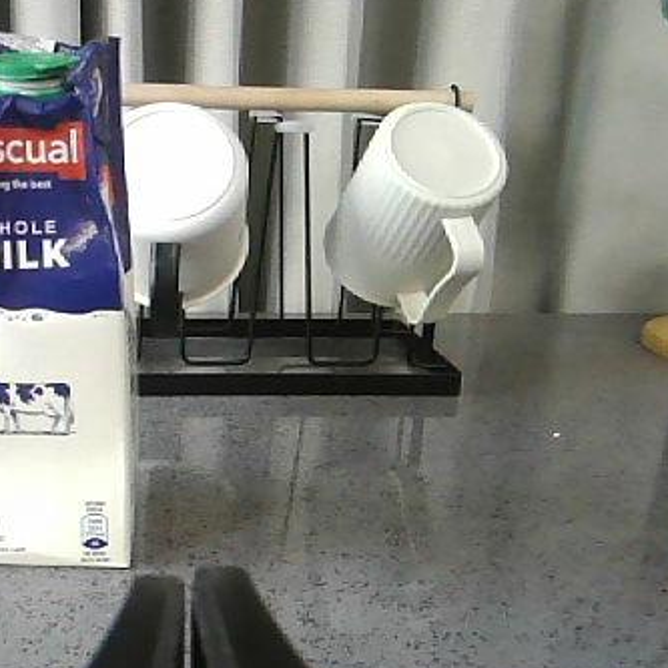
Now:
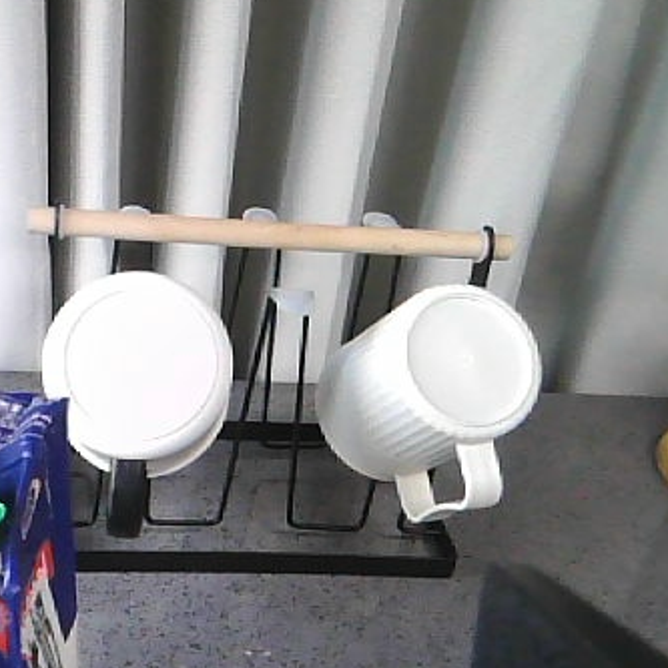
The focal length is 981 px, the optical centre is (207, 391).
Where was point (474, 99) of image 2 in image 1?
[437, 41]
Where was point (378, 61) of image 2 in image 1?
[352, 3]
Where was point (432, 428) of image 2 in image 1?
[419, 201]
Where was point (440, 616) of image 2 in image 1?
[450, 414]
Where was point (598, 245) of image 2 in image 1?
[564, 180]
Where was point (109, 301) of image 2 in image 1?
[143, 121]
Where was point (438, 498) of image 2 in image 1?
[431, 286]
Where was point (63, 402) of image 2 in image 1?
[117, 41]
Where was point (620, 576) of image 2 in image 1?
[612, 394]
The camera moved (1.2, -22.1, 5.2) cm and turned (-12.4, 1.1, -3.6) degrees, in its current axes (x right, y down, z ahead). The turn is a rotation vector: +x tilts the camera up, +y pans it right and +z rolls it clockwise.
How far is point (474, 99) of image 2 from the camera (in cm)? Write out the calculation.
Same point in image 1: (437, 41)
Lens distortion: small
Without the rotation = (437, 41) rotated by (12.4, -1.1, 3.6) degrees = (472, -203)
Parallax in y = -203 - 99 = -302 px
Pixels from centre = -203 - 391 = -594 px
Depth = (focal length * move down - pixels from centre * move ahead) / parallax = (981 * (-22.1) - (-594) * 5.2) / (-302) = (-21680.1 - (-3088.8)) / (-302) = -18591.3 / (-302) = 61.6 cm
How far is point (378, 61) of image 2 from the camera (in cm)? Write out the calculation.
Same point in image 1: (352, 3)
Lens distortion: small
Without the rotation = (352, 3) rotated by (12.4, -1.1, 3.6) degrees = (383, -257)
Parallax in y = -257 - 61 = -318 px
Pixels from centre = -257 - 391 = -648 px
Depth = (focal length * move down - pixels from centre * move ahead) / parallax = (981 * (-22.1) - (-648) * 5.2) / (-318) = (-21680.1 - (-3369.6)) / (-318) = -18310.5 / (-318) = 57.6 cm
